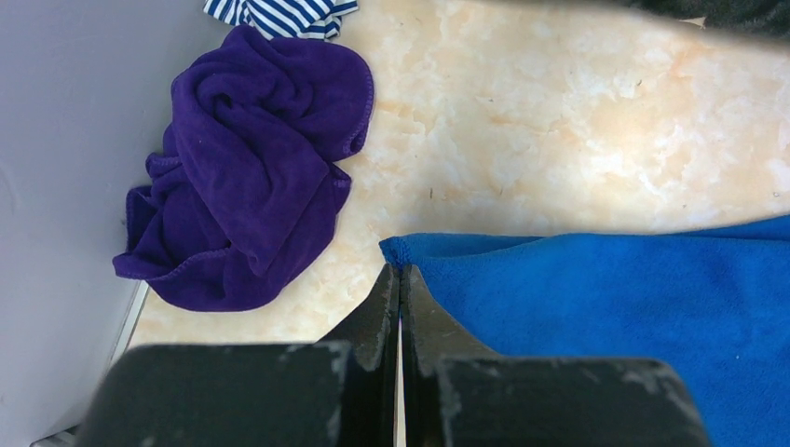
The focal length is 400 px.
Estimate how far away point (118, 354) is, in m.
0.40
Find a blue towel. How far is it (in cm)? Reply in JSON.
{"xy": [675, 298], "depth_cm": 29.1}
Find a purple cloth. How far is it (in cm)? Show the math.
Position in the image: (231, 218)
Endpoints: (195, 310), (295, 39)
Apparent span = √((295 - 195)² + (310 - 39)²) = 289 px
Physical span ≈ 23.2 cm
Distance from the camera = focal length · physical span / apparent span = 400 · 23.2 / 289 = 32.1 cm
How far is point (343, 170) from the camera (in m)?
0.34
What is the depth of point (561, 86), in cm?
32.5
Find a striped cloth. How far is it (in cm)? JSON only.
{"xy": [306, 19], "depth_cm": 31.6}
